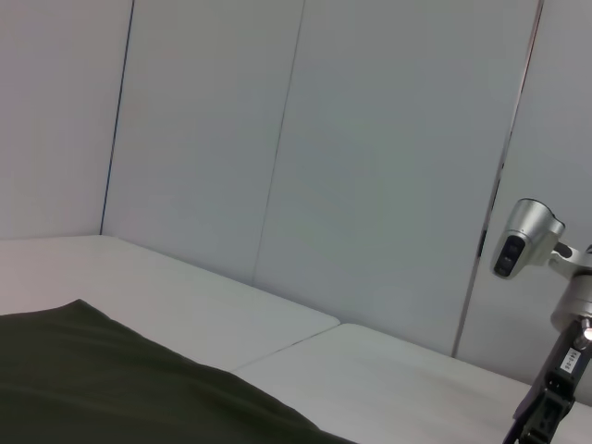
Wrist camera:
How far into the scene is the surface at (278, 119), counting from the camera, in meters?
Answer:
0.982 meters.
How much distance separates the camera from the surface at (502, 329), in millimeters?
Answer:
815 millimeters.
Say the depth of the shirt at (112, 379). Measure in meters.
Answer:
0.567 meters.
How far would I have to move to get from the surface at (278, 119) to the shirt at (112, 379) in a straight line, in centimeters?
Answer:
55.8 centimeters.
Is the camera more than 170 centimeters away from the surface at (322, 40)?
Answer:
No.
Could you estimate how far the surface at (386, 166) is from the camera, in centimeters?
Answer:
89.3 centimeters.
